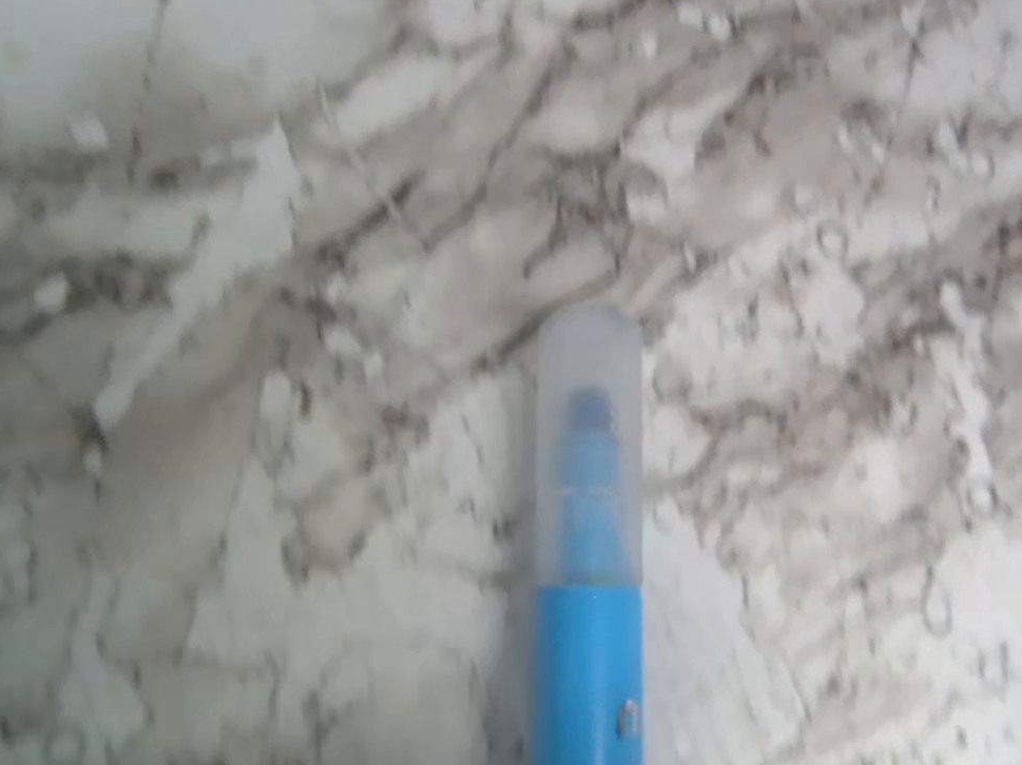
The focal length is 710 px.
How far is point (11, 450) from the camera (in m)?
0.093
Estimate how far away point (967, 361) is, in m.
0.117
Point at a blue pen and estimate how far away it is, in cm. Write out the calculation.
Location: (599, 652)
Edges: (535, 704), (641, 704)
Size in pixels = 641 - 535 = 106 px
Real size ~ 1.4 cm
Distance = focal length * real size / size in pixels = 710 * 1.4 / 106 = 9.4 cm
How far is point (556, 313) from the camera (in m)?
0.106
